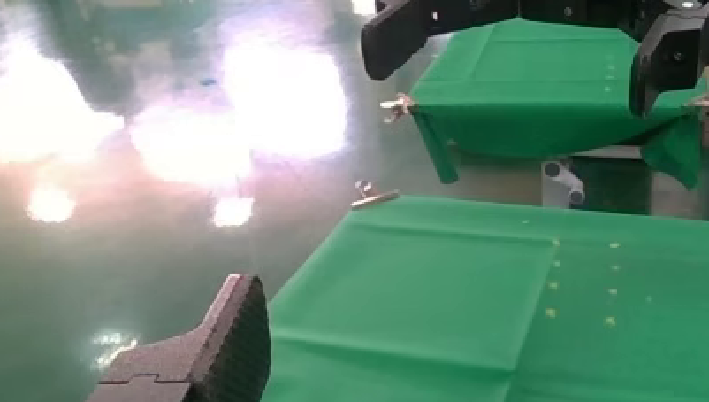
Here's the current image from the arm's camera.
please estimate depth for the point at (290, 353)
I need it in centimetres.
87.8 centimetres
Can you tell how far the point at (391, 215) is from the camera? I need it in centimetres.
113.7 centimetres
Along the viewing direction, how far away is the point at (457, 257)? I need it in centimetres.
102.8 centimetres
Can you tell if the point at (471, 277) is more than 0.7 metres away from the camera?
Yes
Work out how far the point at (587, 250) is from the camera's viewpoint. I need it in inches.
40.3 inches
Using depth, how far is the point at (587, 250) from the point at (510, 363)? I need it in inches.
10.4 inches
